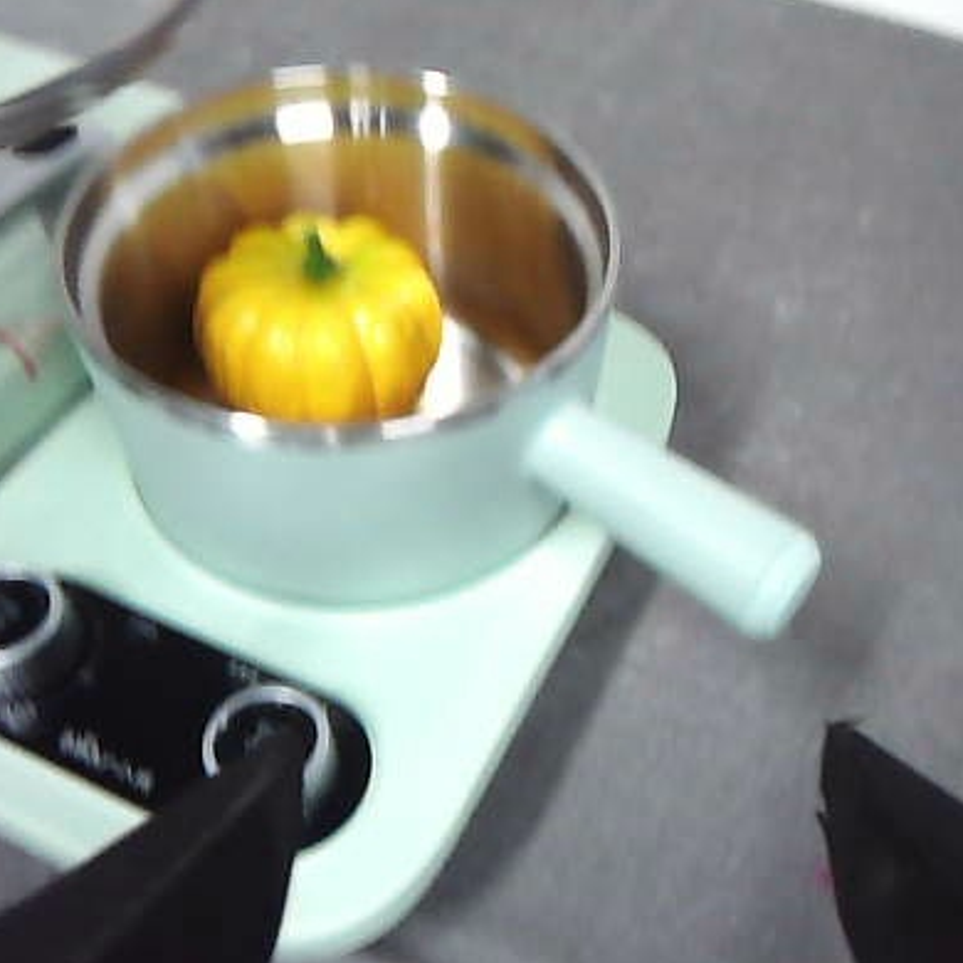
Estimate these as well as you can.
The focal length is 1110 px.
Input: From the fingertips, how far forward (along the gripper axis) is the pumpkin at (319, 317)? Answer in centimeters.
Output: 23.8 cm.
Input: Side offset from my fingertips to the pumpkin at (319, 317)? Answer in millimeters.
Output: Left by 74 mm.
